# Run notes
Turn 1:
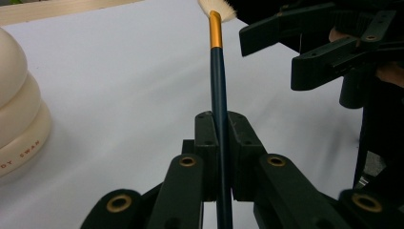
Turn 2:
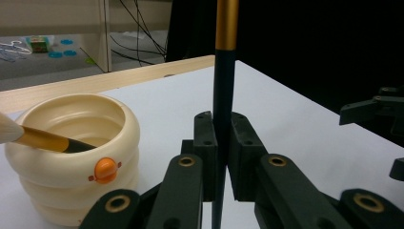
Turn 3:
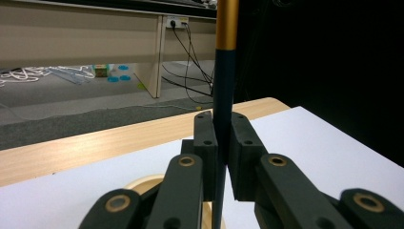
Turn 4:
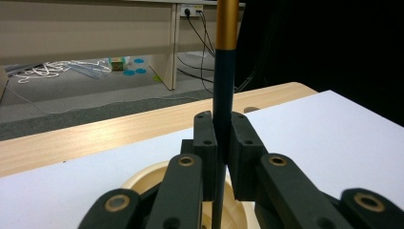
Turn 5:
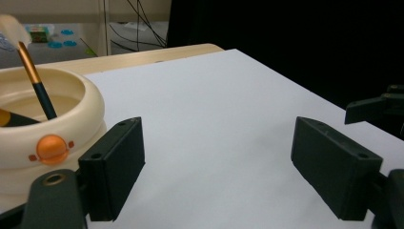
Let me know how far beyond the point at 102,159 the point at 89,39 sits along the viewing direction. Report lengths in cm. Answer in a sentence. The gap is 174 cm.
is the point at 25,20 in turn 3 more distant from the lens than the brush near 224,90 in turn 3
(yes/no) yes
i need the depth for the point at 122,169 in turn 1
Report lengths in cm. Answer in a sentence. I'd say 20 cm.
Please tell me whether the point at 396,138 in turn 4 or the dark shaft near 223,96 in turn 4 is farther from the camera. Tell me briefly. The point at 396,138 in turn 4.
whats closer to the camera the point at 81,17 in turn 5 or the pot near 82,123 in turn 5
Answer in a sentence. The pot near 82,123 in turn 5 is in front.
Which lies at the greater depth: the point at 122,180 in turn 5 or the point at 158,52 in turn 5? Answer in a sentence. The more distant is the point at 158,52 in turn 5.
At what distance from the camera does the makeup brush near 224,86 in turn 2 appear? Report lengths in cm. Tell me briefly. Maybe 9 cm.
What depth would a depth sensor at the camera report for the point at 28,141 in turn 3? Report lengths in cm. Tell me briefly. Maybe 120 cm.
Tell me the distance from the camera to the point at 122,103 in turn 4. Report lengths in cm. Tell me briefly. Around 159 cm.
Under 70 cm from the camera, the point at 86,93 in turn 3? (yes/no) no
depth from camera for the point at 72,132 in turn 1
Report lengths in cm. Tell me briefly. Roughly 21 cm from the viewpoint.
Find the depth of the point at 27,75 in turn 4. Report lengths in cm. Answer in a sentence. It's 175 cm away.
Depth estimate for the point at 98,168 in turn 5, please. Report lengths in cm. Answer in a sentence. I'd say 7 cm.
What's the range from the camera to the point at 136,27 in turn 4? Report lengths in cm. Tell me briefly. 140 cm or so.
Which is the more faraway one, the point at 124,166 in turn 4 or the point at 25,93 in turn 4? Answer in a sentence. The point at 25,93 in turn 4 sits farther back.
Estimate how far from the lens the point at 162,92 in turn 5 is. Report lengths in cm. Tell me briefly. About 37 cm from the camera.
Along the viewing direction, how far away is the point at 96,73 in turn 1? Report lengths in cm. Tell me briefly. 28 cm from the camera.
